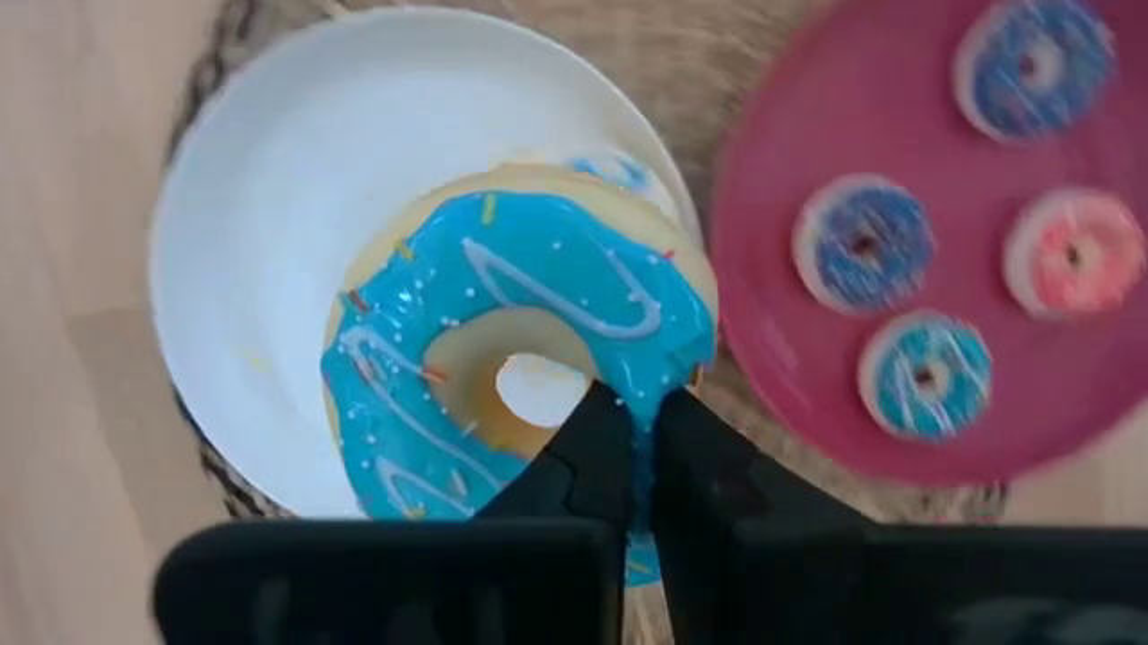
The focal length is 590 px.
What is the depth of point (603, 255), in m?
0.091
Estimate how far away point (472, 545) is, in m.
0.036
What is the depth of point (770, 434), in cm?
24.7
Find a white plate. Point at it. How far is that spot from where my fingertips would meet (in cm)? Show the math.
Where the fingertips would meet: pixel (633, 422), depth ≈ 10.9 cm
White plate: pixel (269, 233), depth ≈ 21.6 cm
Ahead = object depth - fingertip depth = 21.6 - 10.9 = 10.7 cm
Right of the fingertips ≈ -12.4 cm
Down from the fingertips ≈ -5.2 cm
Distance = sqrt(ahead^2 + right^2 + down^2) = sqrt(10.7^2 + (-12.4)^2 + (-5.2)^2) = 17.2 cm
